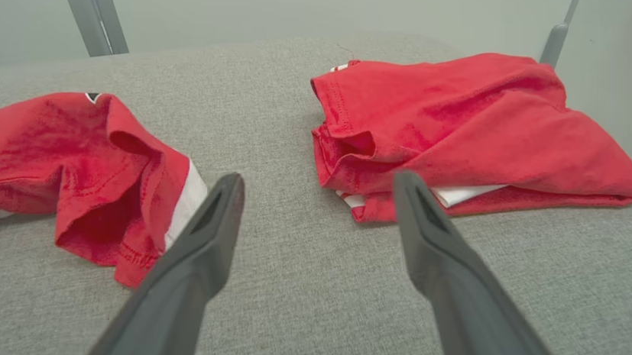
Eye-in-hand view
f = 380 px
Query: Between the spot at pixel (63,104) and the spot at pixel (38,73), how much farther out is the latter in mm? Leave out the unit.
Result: 183
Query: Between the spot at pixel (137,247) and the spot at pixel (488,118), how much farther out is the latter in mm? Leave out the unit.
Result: 44
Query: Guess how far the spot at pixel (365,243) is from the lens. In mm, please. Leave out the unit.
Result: 217
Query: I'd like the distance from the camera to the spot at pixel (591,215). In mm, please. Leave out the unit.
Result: 239
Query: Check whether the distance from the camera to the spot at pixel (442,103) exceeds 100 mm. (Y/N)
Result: Y.
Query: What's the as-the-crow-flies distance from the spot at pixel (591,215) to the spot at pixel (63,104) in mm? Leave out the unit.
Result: 314
